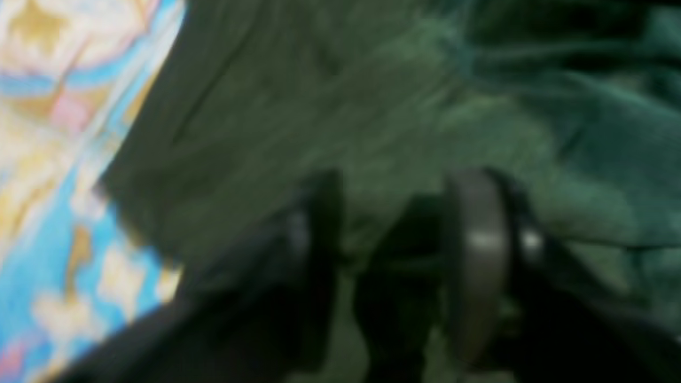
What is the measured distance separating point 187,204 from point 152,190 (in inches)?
0.45

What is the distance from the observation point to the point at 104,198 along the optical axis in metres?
0.16

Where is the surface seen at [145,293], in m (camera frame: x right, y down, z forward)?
(-0.059, 0.032, 0.157)

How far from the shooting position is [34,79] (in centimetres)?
16.3

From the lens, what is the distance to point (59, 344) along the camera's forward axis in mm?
151

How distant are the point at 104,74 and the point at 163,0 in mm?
32

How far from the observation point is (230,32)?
162 mm

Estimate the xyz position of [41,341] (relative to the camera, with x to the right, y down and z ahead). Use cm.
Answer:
(-8.6, 4.4, 15.0)

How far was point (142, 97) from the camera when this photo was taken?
0.17 metres

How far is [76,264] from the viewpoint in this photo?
0.16 m

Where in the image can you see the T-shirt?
(384, 66)

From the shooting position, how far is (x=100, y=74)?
168 millimetres

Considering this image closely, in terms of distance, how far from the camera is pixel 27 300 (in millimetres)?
151

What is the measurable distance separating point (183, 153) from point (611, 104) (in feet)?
0.48
